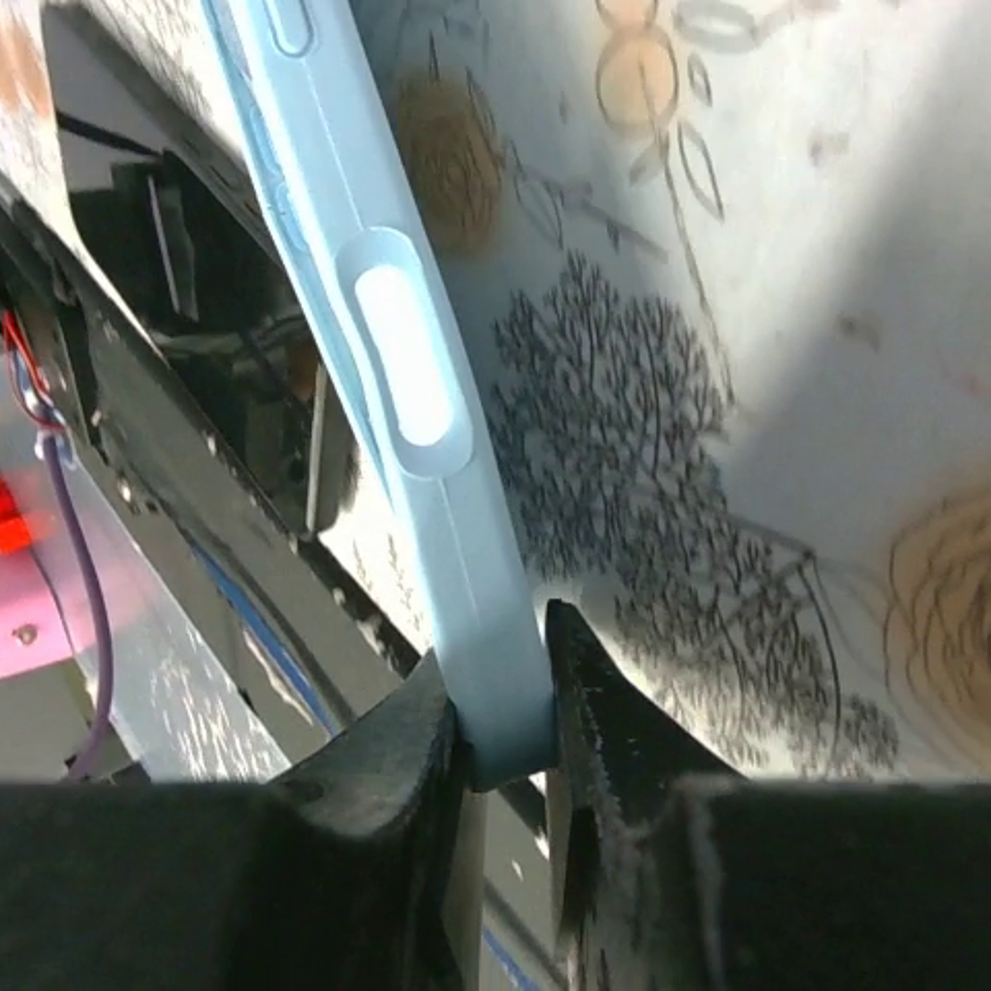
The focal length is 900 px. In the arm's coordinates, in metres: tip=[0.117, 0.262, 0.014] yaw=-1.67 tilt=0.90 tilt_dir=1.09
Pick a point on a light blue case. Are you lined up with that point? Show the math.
Light blue case: at (323, 155)
Spot straight below the gripper: (562, 590)
Offset right in the picture ≈ -0.010 m
Offset up in the picture ≈ 0.074 m
Picture right, in the arm's axes = (cos(yaw), sin(yaw)) = (cos(-1.67), sin(-1.67)) = (-0.099, -0.995)
Picture up, in the arm's axes = (-sin(yaw), cos(yaw)) = (0.995, -0.099)
Move = offset right × picture right + offset up × picture up = -0.010 × (-0.099, -0.995) + 0.074 × (0.995, -0.099) = (0.075, 0.003) m
New position = tip + move = (0.117, 0.262) + (0.075, 0.003) = (0.192, 0.265) m
Length of the move = √(0.075² + 0.003²) = 0.075 m
Lined up (within 0.02 m)? 0.075 ≥ 0.02, so no
